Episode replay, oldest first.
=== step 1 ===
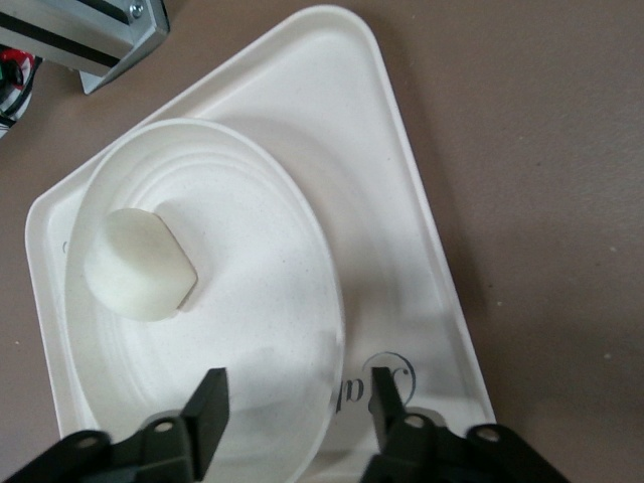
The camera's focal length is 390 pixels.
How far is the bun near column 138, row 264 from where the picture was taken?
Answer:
0.200 metres, roughly.
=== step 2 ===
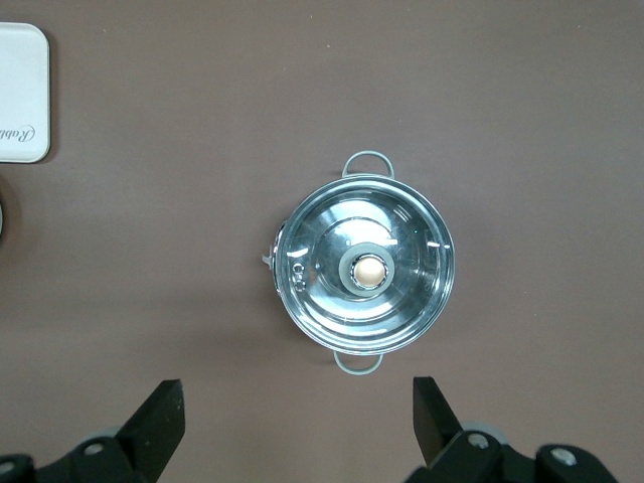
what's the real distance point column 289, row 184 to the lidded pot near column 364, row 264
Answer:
Estimated: 0.231 metres.
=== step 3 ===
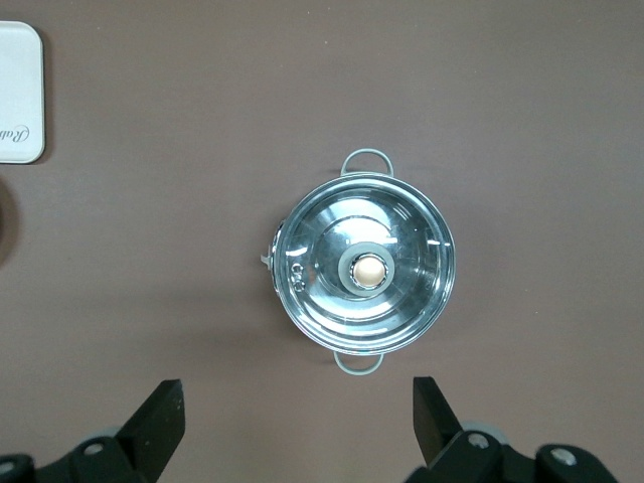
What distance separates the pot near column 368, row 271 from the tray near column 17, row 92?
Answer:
Approximately 0.631 metres.
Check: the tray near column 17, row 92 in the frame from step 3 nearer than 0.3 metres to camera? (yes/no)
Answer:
No
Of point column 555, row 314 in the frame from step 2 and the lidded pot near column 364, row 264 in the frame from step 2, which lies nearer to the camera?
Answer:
The nearer one is the lidded pot near column 364, row 264 in the frame from step 2.
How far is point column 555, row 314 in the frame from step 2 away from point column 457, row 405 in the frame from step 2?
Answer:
I get 0.228 metres.
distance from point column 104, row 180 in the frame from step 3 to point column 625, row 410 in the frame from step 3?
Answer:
Close to 0.961 metres.
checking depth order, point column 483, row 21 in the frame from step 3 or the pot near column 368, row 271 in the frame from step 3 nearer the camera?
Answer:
The pot near column 368, row 271 in the frame from step 3, I think.
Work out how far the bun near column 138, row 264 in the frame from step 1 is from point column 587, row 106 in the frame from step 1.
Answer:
Roughly 0.207 metres.
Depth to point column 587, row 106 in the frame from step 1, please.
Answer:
It's roughly 0.134 metres from the lens.
